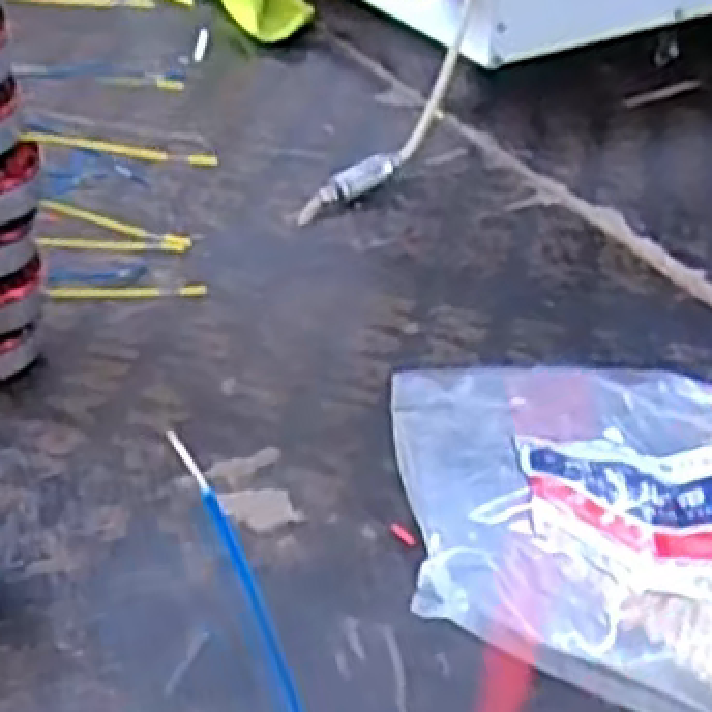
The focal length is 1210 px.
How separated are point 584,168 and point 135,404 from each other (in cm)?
40.8

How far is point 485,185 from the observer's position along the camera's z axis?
2.798 feet

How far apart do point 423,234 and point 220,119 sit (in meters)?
0.23

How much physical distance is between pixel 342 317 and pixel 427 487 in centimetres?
19.7

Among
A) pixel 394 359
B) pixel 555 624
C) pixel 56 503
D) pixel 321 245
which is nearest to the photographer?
pixel 555 624

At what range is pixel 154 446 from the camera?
613 millimetres

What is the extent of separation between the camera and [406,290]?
74.9cm

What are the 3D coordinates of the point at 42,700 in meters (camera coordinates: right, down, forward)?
(-0.125, 0.137, 0.479)

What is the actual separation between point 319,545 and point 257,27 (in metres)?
0.61

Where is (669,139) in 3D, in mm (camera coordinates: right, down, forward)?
(247, -170, 958)

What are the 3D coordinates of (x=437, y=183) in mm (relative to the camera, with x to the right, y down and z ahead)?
(57, -121, 856)

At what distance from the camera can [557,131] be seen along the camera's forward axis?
0.94m

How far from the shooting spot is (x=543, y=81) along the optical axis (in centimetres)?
102.1

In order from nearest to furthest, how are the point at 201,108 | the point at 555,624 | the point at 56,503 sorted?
the point at 555,624 < the point at 56,503 < the point at 201,108

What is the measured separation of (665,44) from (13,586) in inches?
30.78

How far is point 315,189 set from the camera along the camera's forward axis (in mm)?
845

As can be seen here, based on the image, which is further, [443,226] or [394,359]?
[443,226]

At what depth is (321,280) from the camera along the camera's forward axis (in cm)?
74.9

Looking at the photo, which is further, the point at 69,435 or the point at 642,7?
the point at 642,7

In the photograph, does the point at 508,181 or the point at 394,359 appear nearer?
the point at 394,359

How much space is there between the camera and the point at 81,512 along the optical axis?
0.57 metres

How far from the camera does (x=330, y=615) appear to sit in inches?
20.76

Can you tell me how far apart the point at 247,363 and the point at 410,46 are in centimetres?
45.9
